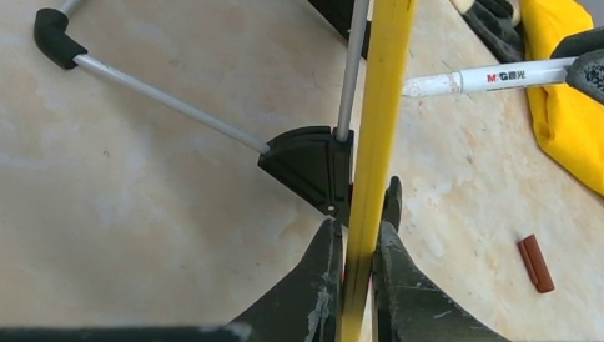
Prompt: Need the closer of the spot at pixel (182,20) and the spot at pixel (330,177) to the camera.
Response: The spot at pixel (330,177).

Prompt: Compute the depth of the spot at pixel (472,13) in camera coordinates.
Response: 553mm.

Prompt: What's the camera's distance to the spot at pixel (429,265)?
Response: 300mm.

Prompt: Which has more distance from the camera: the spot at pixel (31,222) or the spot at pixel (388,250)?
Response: The spot at pixel (31,222).

